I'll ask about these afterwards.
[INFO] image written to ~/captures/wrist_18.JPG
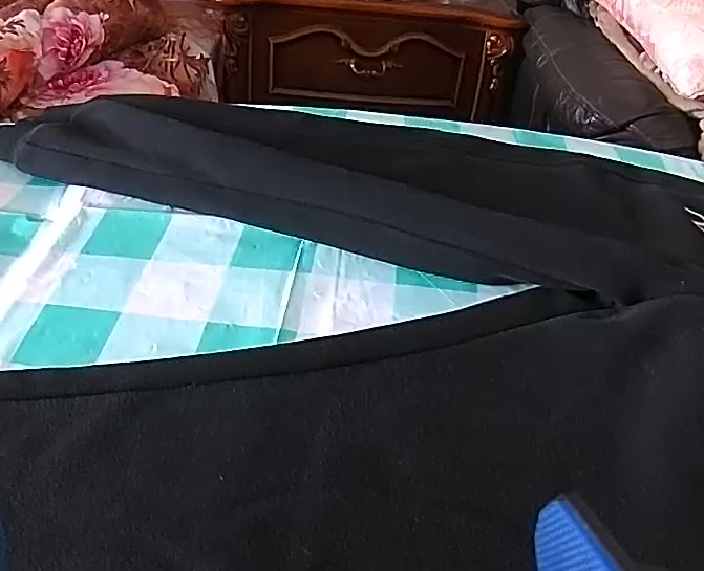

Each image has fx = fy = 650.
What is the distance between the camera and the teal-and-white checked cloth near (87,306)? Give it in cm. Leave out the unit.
39.1

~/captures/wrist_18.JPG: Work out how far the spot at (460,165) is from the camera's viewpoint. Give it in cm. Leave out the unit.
52.0

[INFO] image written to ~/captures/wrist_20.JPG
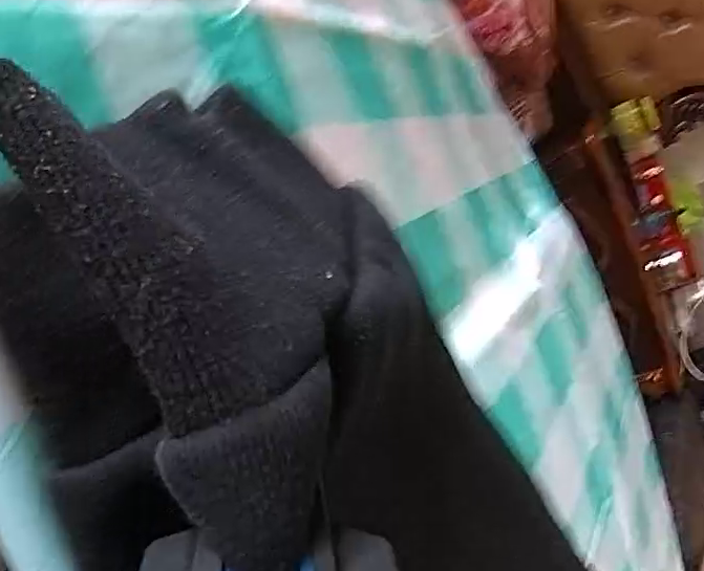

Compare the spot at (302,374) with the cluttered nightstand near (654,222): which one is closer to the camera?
spot at (302,374)

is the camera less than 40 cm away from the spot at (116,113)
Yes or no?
yes

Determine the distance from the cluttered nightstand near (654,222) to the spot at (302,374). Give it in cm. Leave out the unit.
132.5

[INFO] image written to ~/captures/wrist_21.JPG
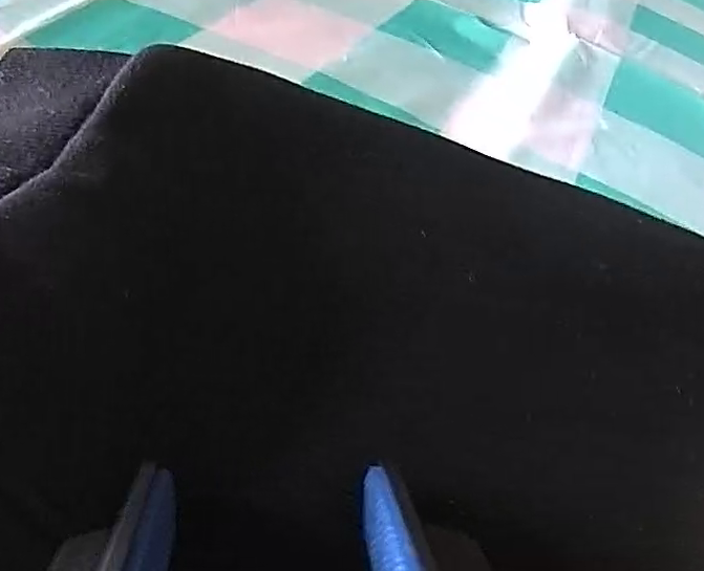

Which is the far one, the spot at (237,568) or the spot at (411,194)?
spot at (411,194)

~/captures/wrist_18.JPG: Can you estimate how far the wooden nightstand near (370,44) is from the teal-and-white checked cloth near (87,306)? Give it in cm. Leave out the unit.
86.3

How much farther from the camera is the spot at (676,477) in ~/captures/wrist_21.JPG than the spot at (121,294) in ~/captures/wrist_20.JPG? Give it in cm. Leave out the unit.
3.5

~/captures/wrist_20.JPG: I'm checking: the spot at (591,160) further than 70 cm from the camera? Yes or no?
yes

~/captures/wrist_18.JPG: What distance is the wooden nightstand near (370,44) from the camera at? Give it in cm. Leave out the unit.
110.2

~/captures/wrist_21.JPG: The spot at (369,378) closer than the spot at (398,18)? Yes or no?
yes

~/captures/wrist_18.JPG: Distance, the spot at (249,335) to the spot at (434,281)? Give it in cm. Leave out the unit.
13.1

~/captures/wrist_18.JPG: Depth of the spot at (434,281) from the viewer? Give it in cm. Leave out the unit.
43.1

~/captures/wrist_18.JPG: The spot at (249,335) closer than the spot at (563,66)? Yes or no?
yes

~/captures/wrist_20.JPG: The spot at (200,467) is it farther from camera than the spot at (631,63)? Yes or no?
no

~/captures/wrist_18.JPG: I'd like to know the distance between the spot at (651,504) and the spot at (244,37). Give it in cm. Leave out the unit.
103.1

